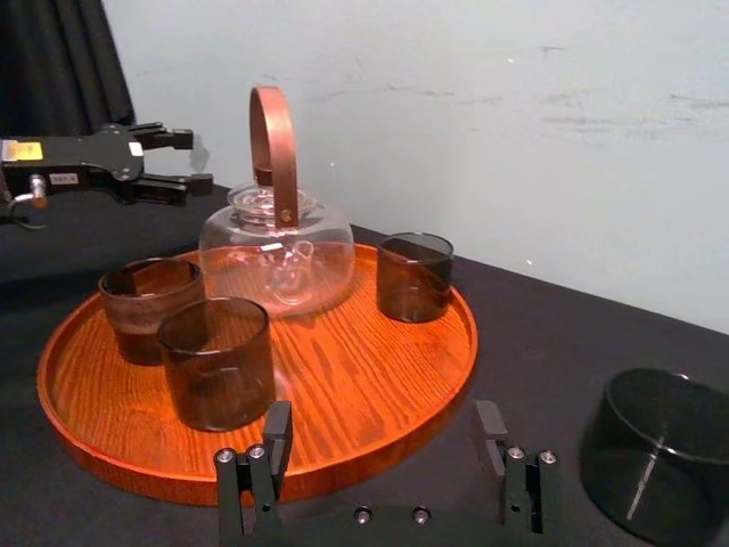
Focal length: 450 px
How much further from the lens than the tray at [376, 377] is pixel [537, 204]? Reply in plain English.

The extra depth of pixel [537, 204] over the tray at [376, 377] is 14.1 centimeters.

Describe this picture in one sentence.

Two robot grippers are near a round wooden tray holding a clear glass teapot and tinted glasses, with another dark glass on the black table beside it.

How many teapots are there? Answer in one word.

One

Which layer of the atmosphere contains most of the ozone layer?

The stratosphere

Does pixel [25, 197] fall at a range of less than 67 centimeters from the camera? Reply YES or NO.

YES.

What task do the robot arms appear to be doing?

They seem to be arranging or serving drinkware on a table.

